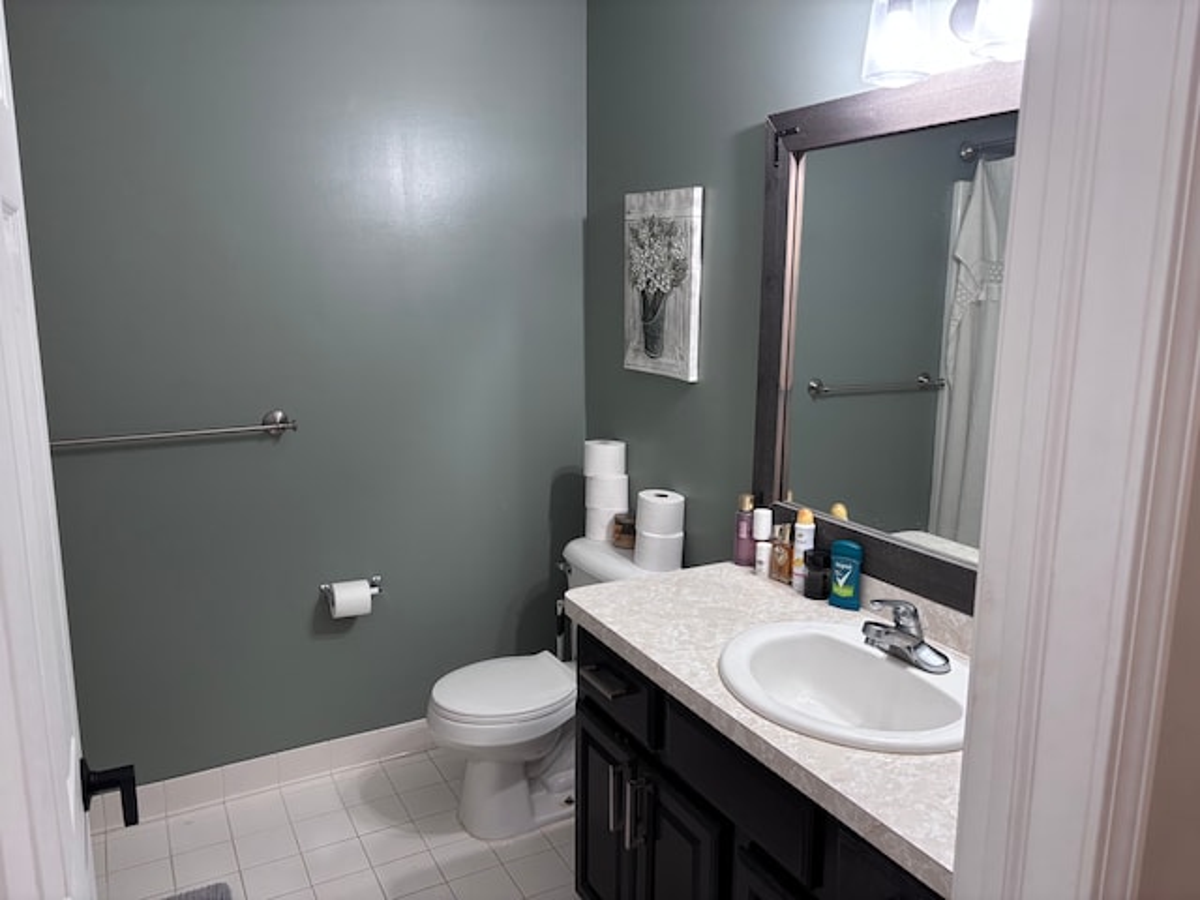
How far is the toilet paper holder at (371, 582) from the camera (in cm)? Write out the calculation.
Endpoints: (321, 590), (382, 580)
Physical size ≈ 18.8 cm
Size in pixels = √((382 - 321)² + (590 - 580)²) = 62 px
Focal length ≈ 910 px
Depth = focal length · physical size / size in pixels = 910 · 18.8 / 62 = 275.9 cm
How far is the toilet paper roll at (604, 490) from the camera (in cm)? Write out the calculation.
Endpoints: (585, 493), (629, 493)
Physical size ≈ 13.2 cm
Size in pixels = 629 - 585 = 44 px
Depth = focal length · physical size / size in pixels = 910 · 13.2 / 44 = 273.0 cm
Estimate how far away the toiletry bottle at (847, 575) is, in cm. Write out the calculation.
Endpoints: (847, 539), (844, 609)
Physical size ≈ 14.6 cm
Size in pixels = √((847 - 844)² + (609 - 539)²) = 70 px
Depth = focal length · physical size / size in pixels = 910 · 14.6 / 70 = 189.8 cm
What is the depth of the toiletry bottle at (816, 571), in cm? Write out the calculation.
Endpoints: (818, 548), (816, 600)
Physical size ≈ 11.0 cm
Size in pixels = √((818 - 816)² + (600 - 548)²) = 52 px
Depth = focal length · physical size / size in pixels = 910 · 11.0 / 52 = 192.5 cm
